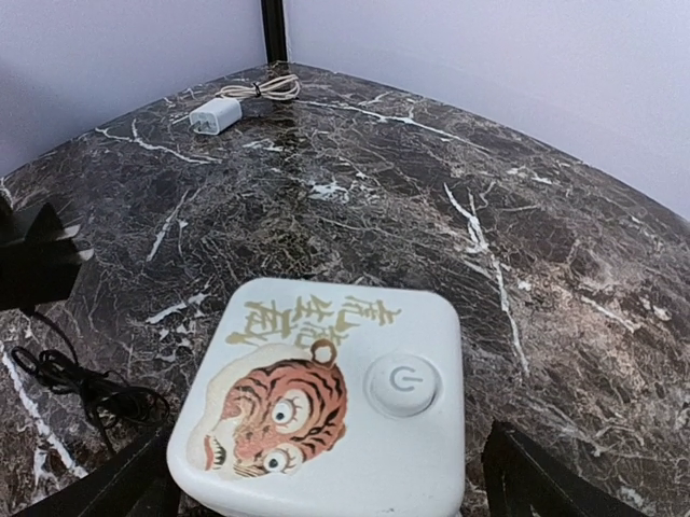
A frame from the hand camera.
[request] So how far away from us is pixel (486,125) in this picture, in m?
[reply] 0.374
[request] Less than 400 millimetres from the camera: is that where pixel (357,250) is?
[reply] Yes.
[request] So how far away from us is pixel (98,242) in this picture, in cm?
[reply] 24.7
